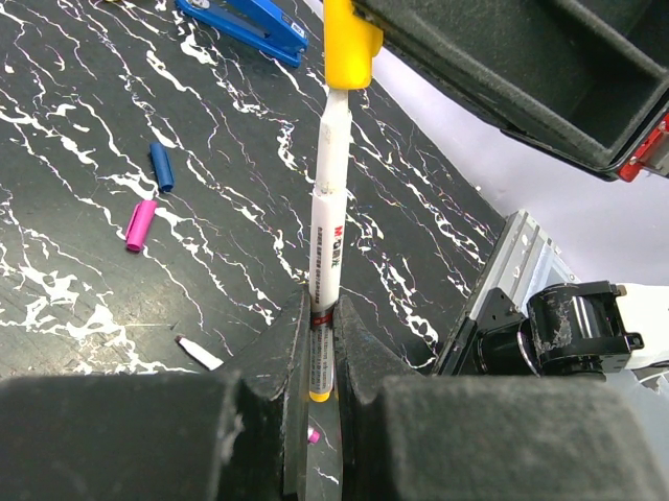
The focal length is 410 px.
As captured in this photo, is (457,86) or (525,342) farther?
(525,342)

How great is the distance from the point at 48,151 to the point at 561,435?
1.218ft

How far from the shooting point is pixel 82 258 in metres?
0.289

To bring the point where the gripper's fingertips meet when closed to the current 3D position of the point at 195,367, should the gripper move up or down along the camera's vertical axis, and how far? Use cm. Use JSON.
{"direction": "down", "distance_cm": 6.5}

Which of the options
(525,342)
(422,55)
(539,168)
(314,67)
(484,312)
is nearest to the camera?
(422,55)

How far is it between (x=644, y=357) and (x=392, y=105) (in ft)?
1.398

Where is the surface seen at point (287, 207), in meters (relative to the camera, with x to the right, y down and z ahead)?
(-0.039, -0.046, 0.408)

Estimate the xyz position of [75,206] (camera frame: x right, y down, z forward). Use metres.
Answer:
(-0.187, -0.035, 0.302)

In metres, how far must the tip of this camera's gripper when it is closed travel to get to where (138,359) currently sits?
0.191

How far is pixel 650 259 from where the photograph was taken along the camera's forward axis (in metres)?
0.592

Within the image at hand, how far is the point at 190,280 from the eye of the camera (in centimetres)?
32.4

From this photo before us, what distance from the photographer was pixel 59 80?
337 millimetres

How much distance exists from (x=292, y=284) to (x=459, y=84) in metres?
0.288

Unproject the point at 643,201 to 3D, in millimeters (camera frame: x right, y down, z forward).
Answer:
(432, -70, 553)

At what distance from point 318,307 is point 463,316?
14.96 inches

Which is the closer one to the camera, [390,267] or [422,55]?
[422,55]

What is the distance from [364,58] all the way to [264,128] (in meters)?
0.364

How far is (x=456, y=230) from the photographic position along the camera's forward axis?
21.29 inches

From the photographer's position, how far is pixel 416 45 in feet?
0.288

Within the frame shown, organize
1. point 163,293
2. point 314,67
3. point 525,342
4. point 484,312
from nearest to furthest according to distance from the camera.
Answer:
point 163,293 → point 525,342 → point 484,312 → point 314,67

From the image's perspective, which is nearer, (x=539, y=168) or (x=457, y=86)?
(x=457, y=86)

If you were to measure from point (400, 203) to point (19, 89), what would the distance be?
386 millimetres

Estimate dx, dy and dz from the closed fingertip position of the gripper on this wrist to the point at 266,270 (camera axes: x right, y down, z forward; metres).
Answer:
(-0.052, -0.003, 0.214)

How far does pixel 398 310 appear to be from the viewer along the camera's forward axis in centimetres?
42.6

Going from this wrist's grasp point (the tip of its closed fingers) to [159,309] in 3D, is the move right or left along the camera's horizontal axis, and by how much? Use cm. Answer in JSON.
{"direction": "left", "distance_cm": 12.2}

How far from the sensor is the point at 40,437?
0.102 feet

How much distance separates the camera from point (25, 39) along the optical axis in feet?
1.108
